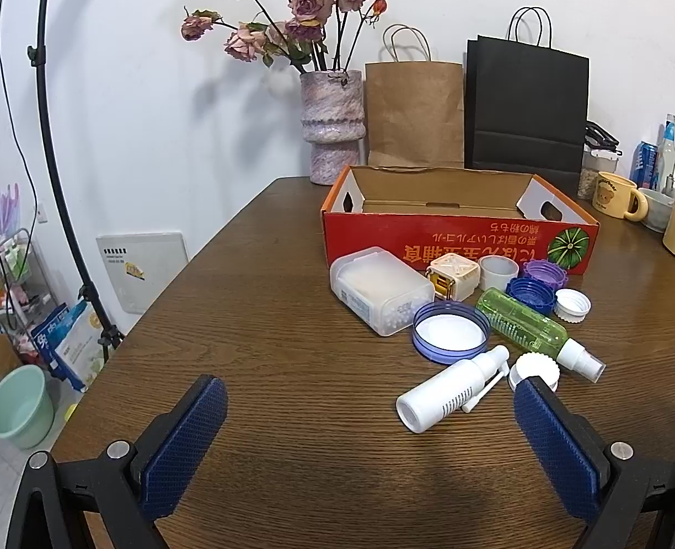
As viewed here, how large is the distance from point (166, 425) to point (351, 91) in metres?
0.646

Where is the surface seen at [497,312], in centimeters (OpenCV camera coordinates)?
(13.6, 3.3, 26.7)

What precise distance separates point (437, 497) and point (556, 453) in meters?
0.124

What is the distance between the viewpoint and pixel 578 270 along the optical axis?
0.341 meters

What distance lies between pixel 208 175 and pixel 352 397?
30.53 inches

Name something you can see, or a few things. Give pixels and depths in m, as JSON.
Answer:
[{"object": "black paper bag", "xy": [528, 115], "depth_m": 0.535}, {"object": "wooden table", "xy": [273, 270], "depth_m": 0.398}, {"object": "brown paper bag", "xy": [414, 115], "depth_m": 0.624}]

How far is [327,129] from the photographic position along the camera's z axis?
61.0 cm

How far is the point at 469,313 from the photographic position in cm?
28.7

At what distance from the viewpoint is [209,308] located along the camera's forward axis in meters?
0.340

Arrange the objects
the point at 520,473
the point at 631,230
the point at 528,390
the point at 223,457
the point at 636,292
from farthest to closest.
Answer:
the point at 631,230, the point at 636,292, the point at 223,457, the point at 520,473, the point at 528,390

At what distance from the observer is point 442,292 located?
0.322 m

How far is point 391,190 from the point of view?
1.813 feet

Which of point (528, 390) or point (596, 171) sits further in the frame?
point (596, 171)

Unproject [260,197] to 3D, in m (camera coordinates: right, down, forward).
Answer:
(-0.155, -0.152, 0.655)

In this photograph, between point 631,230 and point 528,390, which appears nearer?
point 528,390

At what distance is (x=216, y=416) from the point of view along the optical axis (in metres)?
0.099

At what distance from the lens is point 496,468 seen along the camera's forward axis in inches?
6.65

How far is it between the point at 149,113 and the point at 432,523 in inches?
39.95
